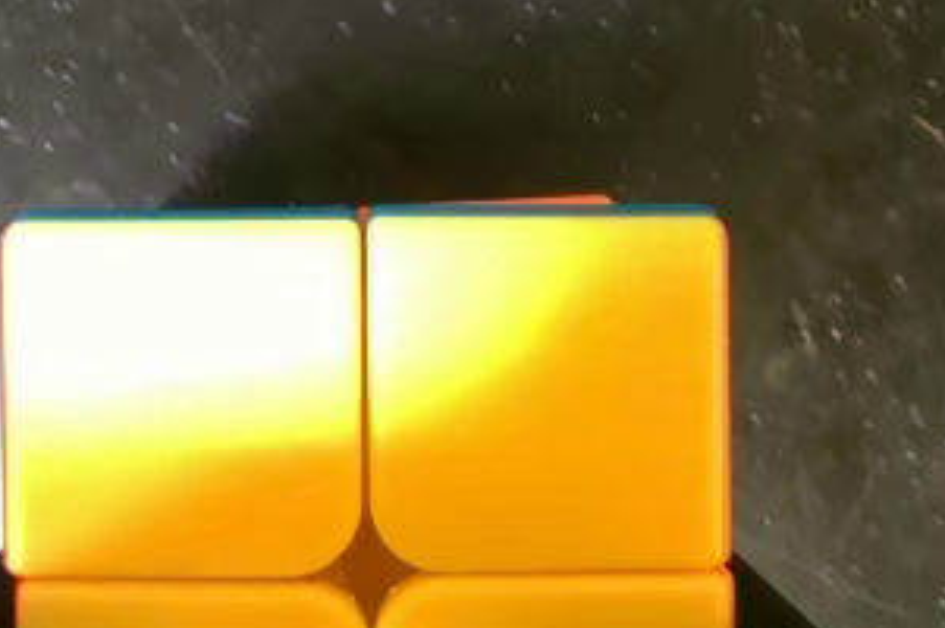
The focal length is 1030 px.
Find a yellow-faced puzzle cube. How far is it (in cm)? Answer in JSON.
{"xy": [403, 378], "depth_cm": 6.8}
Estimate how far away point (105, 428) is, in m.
0.07
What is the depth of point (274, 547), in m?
0.07
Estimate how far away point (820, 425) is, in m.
0.12
